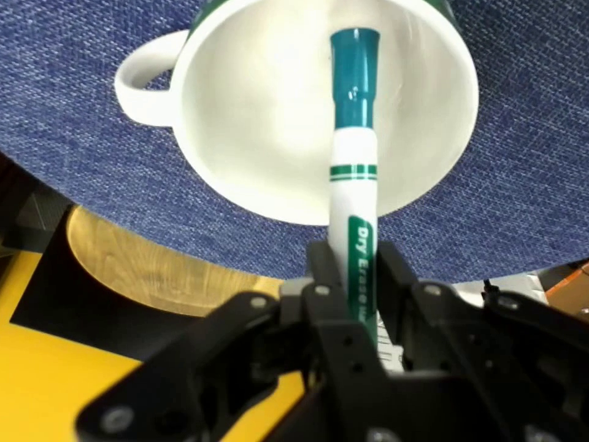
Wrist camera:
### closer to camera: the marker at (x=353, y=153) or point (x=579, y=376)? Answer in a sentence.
Of the marker at (x=353, y=153) and point (x=579, y=376), the camera is closer to point (x=579, y=376).

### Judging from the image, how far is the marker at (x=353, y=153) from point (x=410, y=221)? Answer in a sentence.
A string stretched from the marker at (x=353, y=153) to point (x=410, y=221) would measure 0.219 m.

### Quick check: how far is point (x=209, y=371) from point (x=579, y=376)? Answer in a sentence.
Point (x=209, y=371) and point (x=579, y=376) are 0.083 m apart.

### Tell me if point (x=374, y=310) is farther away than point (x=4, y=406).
no

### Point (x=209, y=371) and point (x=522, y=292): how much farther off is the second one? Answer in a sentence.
The range offset of point (x=522, y=292) beyond point (x=209, y=371) is 1.250 m.

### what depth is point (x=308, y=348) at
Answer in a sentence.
The camera depth at point (x=308, y=348) is 0.109 m.

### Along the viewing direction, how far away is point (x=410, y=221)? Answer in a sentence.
The camera is separated from point (x=410, y=221) by 0.365 m.

